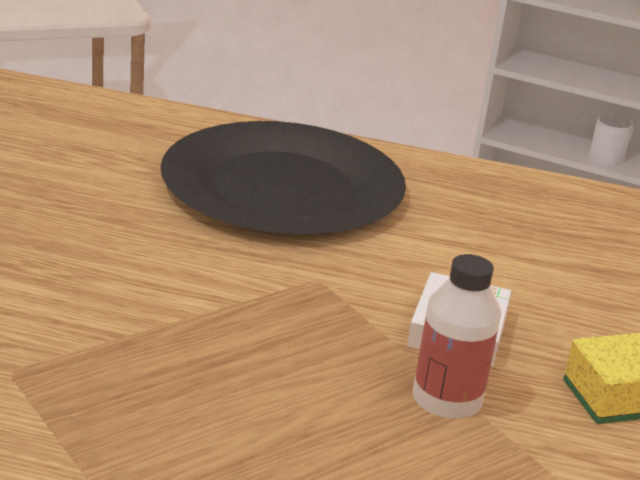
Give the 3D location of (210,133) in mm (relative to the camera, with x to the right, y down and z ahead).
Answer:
(-114, -111, 1229)

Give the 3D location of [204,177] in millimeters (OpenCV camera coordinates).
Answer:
(-114, -61, 1157)

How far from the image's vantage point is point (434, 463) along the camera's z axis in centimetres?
82.9

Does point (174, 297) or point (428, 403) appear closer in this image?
point (428, 403)

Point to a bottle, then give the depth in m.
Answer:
(458,340), 0.841 m

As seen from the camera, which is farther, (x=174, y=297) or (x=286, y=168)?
(x=286, y=168)

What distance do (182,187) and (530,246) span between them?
1.100ft

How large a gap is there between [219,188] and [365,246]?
6.40 inches

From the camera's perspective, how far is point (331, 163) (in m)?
1.218

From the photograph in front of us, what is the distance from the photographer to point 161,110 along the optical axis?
1.300 metres

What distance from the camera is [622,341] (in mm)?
916

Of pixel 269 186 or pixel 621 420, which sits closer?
pixel 621 420

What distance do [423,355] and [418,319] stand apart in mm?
76

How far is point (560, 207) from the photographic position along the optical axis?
46.97 inches

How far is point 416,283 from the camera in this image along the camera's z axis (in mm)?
1038

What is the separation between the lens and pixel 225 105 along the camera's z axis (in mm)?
3216

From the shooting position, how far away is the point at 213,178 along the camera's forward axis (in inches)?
45.80

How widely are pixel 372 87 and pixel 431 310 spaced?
263.1 cm
